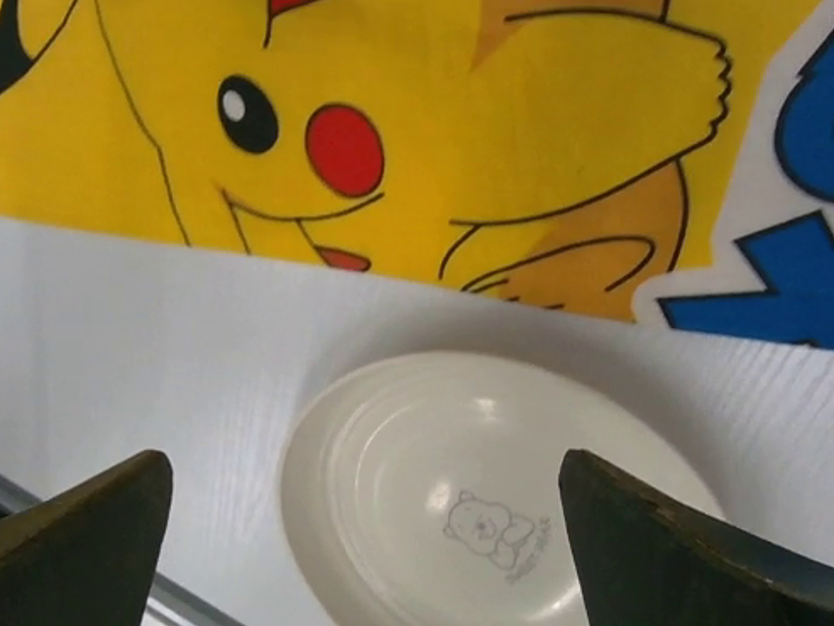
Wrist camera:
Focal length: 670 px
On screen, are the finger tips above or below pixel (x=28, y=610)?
The finger tips appear above pixel (x=28, y=610) in the photo.
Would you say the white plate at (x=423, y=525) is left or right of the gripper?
I'd say right.
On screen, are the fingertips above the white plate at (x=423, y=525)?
Yes.
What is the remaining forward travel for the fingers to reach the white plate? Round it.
The white plate: 7 cm.
